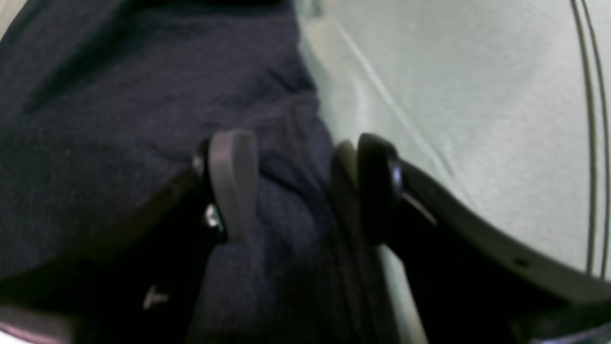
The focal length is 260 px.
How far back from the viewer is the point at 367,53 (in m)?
0.130

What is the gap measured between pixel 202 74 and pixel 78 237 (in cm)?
9.6

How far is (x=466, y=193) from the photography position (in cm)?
11.2

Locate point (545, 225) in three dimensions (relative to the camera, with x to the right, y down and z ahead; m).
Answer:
(0.099, 0.022, 0.107)

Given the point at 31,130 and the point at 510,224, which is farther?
the point at 31,130

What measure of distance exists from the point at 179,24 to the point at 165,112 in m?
0.050

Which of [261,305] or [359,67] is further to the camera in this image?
[359,67]

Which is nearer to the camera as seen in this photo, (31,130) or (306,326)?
(306,326)

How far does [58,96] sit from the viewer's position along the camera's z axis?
0.449 feet

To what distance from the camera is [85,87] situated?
0.450ft

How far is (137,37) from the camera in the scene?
13.8cm

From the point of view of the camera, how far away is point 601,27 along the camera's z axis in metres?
0.119

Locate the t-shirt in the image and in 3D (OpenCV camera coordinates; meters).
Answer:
(120,96), at (-0.096, -0.039, 0.134)

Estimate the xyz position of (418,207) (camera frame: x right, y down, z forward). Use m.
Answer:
(0.031, 0.010, 0.073)

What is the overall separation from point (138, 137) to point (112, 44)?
57 mm

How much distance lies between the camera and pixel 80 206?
0.123 meters

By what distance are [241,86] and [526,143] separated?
131 millimetres

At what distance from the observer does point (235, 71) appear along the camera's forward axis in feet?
0.419

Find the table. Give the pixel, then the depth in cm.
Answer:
(477,96), 12.0 cm

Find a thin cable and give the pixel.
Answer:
[591, 143]
